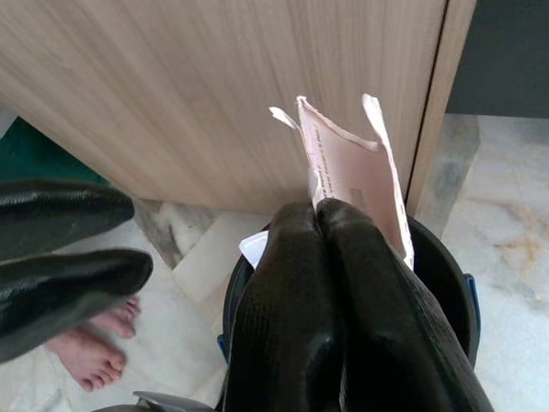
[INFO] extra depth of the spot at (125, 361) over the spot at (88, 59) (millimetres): 401
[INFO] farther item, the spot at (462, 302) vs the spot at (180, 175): spot at (180, 175)
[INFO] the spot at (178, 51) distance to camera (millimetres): 322
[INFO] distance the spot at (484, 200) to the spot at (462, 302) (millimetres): 389
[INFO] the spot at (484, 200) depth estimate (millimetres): 715
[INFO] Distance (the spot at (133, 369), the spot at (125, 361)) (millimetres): 25
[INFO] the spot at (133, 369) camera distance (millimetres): 752
